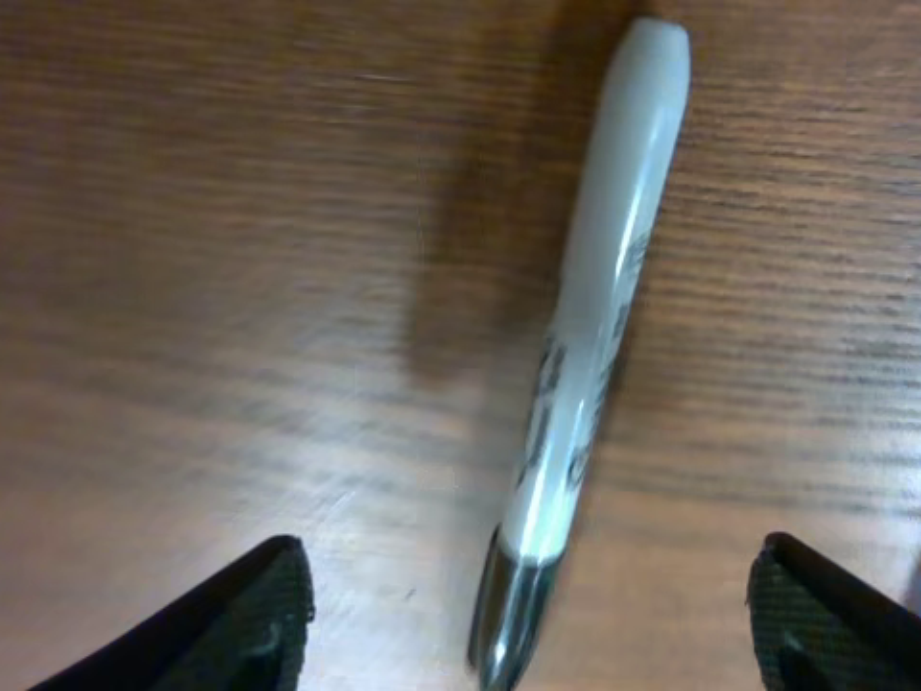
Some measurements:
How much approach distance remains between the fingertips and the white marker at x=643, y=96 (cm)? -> The approach-axis offset between the TCP and the white marker at x=643, y=96 is 1.0 cm.
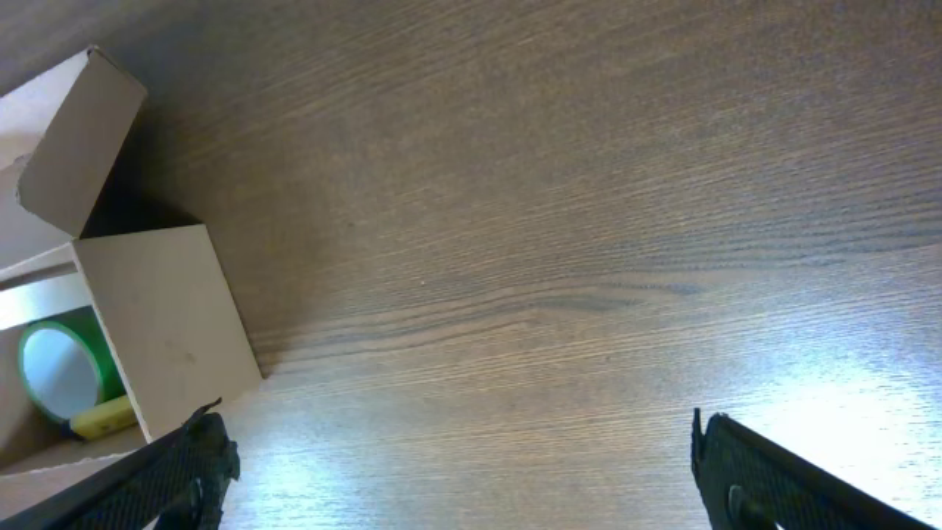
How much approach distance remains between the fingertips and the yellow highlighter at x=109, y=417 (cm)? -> The approach-axis offset between the TCP and the yellow highlighter at x=109, y=417 is 20.2 cm.
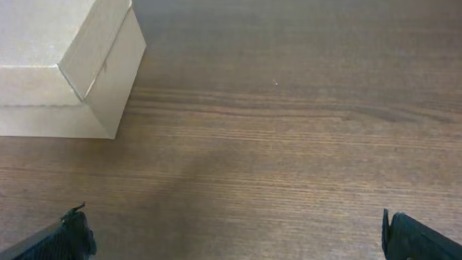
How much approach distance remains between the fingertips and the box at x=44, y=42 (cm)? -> The approach-axis offset between the TCP and the box at x=44, y=42 is 14.8 cm.
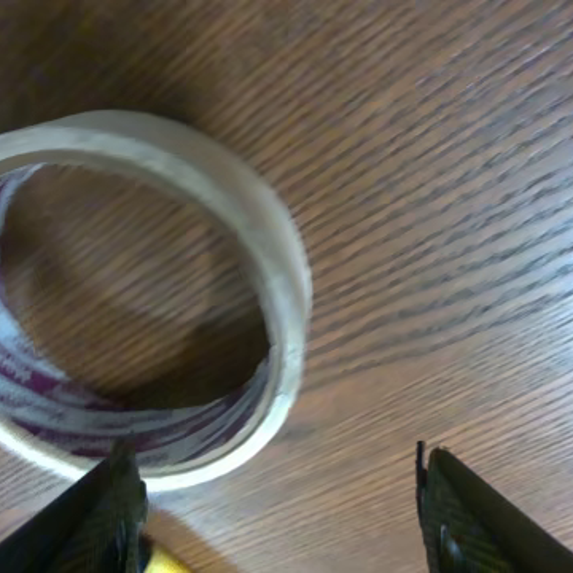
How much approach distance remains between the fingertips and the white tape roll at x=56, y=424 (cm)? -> The approach-axis offset between the TCP and the white tape roll at x=56, y=424 is 3.8 cm.
